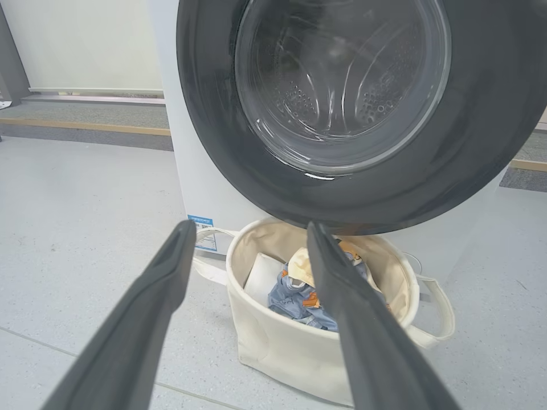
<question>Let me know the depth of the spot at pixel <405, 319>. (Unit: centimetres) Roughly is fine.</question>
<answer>39 centimeters</answer>
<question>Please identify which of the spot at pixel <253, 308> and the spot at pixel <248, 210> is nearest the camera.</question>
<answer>The spot at pixel <253, 308></answer>
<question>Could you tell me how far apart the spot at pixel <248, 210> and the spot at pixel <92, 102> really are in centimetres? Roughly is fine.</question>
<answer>162 centimeters</answer>
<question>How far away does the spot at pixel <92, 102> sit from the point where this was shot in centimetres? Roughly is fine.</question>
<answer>167 centimeters</answer>
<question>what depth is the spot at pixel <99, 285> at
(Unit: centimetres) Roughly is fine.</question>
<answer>71 centimeters</answer>
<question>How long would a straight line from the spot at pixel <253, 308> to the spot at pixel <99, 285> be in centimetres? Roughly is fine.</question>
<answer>53 centimeters</answer>
